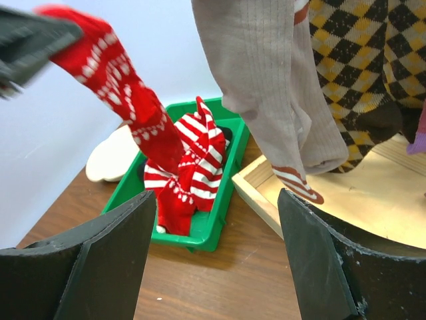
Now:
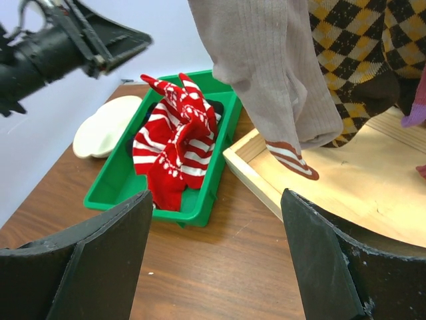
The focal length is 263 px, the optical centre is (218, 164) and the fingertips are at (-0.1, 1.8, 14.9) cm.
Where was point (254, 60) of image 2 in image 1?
[261, 93]
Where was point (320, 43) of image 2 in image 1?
[324, 76]
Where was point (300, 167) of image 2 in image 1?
[305, 191]
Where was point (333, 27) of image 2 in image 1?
[336, 62]
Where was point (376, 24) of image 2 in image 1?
[376, 59]
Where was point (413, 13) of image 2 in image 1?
[411, 50]
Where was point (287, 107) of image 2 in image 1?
[292, 135]
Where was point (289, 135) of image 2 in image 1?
[295, 161]
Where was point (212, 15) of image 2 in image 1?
[223, 53]
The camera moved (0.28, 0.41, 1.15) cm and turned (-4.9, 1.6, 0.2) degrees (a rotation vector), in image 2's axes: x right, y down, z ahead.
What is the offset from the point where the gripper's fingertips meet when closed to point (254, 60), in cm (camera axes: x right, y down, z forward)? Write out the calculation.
Match in image 1: (261, 93)
Lens distortion: small
Without the rotation = (261, 93) rotated by (4.9, -1.6, -0.2) degrees = (254, 68)
Disparity in y = 68 - 60 = 8 px, too small to triangulate
Depth by eye ~ 22.1 cm
Right of the camera = (x - centre x) * depth / focal length = (254 - 218) * 22.1 / 263 = 3.0 cm
Down from the camera = (y - centre y) * depth / focal length = (60 - 164) * 22.1 / 263 = -8.7 cm
From the fingertips = (right, down, depth) - fingertips = (3.0, -8.7, 22.1) - (-0.1, 1.8, 14.9) = (3.1, -10.5, 7.2) cm
Would closing now pinch that exact spot? no
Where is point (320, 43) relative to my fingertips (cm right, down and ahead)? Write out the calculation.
Match in image 1: (324, 76)
Lens distortion: small
Without the rotation = (324, 76) rotated by (4.9, -1.6, -0.2) degrees = (319, 51)
Disparity in y = 51 - 43 = 8 px, too small to triangulate
Depth by eye ~ 26.8 cm
Right of the camera ~ 10.6 cm
Down from the camera ~ -12.5 cm
From the fingertips = (right, down, depth) - fingertips = (10.6, -12.5, 26.8) - (-0.1, 1.8, 14.9) = (10.7, -14.3, 11.9) cm
Would closing now pinch that exact spot? no
